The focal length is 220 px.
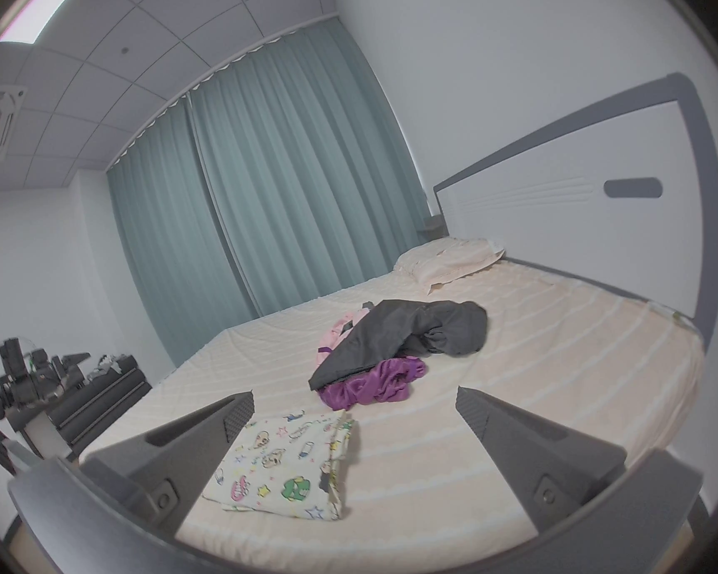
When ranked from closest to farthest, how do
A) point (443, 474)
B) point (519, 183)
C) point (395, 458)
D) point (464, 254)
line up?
point (443, 474) → point (395, 458) → point (519, 183) → point (464, 254)

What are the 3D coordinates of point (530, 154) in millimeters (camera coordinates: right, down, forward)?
(531, -407, 497)

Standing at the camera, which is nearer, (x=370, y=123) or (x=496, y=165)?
(x=496, y=165)

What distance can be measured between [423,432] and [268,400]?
444 mm

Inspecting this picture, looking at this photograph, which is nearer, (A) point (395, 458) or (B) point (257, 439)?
(A) point (395, 458)

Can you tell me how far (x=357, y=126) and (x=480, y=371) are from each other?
189.6 cm

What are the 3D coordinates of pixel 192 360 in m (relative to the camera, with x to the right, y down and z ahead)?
(-1.076, 0.478, 1.133)

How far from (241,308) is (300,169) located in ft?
4.45

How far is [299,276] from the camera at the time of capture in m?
1.83

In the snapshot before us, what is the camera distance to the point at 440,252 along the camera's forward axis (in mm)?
1035

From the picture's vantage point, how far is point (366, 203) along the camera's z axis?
66.88 inches

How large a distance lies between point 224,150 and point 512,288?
229.8 cm

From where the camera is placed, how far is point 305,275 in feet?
5.99

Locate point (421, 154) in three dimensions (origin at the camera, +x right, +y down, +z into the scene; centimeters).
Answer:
(46.0, -95.7, 138.8)

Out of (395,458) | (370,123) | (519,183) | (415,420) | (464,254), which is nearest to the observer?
(395,458)

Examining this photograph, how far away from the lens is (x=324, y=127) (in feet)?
4.98

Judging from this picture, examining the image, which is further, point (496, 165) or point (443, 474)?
point (496, 165)

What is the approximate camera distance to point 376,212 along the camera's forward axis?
1.72 metres

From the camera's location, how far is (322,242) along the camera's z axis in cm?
175.8

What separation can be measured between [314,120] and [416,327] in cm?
184.9

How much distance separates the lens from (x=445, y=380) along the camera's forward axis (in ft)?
1.36

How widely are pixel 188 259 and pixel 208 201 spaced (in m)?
0.60

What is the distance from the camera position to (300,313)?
53.08 inches
